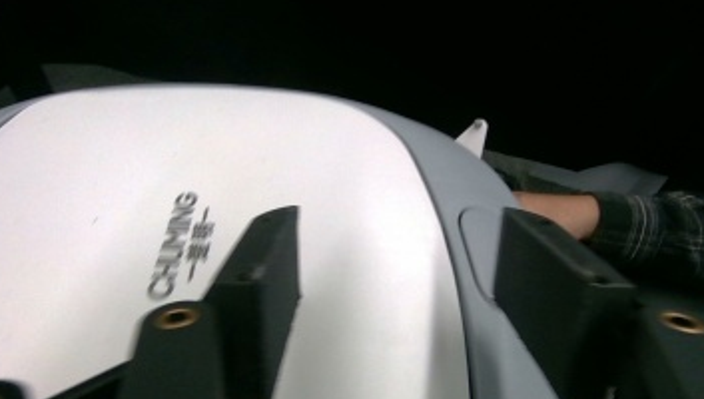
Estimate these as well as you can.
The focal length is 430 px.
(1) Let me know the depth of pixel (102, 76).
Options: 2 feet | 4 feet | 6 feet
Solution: 6 feet
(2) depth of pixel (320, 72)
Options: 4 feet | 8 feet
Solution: 4 feet
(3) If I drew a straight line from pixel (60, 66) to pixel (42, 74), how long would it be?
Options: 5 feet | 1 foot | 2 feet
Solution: 1 foot
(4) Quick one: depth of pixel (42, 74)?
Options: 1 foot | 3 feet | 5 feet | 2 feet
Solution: 5 feet
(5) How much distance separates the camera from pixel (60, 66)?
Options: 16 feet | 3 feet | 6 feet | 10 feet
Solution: 6 feet
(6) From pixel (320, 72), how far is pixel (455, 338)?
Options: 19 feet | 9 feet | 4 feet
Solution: 4 feet
